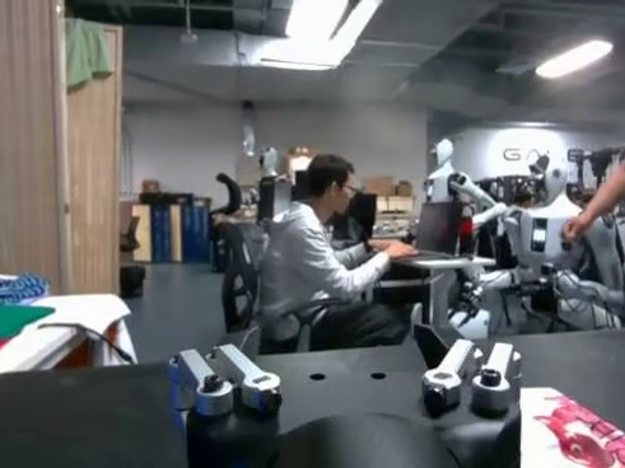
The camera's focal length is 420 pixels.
Okay, the point at <435, 310> versus the point at <484, 88>: which one's closer to the camera?
(A) the point at <435, 310>
(B) the point at <484, 88>
(A)
I'm trying to figure out if the point at <560, 113> or the point at <514, 232> is closer to the camera. Which?
(A) the point at <514, 232>
(B) the point at <560, 113>
(A)
Measure how far the point at <435, 310> and the point at <484, 88> are from each other.
(A) 2351 centimeters
(B) 1123 centimeters
(C) 256 centimeters
(D) 536 centimeters
(D)
Estimate the true distance between the point at <367, 286> and the point at <31, 201>.
(A) 259 centimeters
(B) 160 centimeters
(B)
